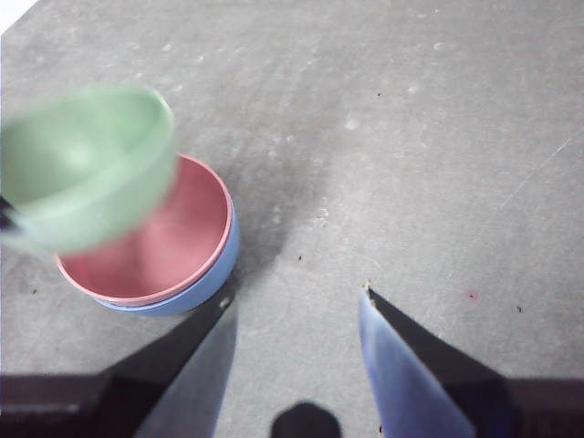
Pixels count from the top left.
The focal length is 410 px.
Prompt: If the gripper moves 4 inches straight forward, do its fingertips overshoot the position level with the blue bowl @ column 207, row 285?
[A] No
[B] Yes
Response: [A]

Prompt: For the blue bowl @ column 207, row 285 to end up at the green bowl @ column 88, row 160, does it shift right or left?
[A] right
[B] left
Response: [B]

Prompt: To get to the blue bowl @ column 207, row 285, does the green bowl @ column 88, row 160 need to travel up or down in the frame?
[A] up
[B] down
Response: [B]

